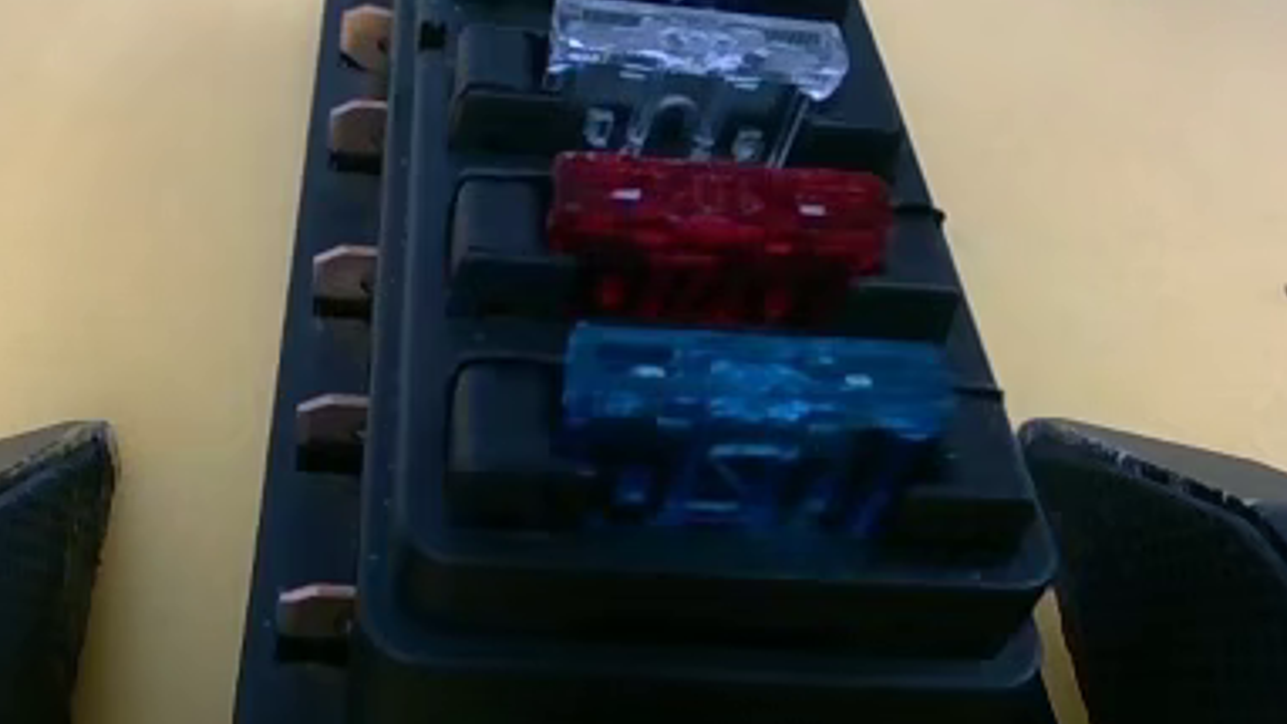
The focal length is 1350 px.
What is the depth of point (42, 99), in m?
0.140
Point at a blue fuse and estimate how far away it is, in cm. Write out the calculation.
Pixel: (705, 429)
Opposite edges: (565, 420), (938, 442)
Apparent size = √((938 − 565)² + (442 − 420)²) = 374 px
Real size ≈ 2.1 cm
Depth = focal length × real size / apparent size = 1350 × 2.1 / 374 = 7.6 cm
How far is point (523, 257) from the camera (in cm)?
8.5
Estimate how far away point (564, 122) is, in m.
0.101
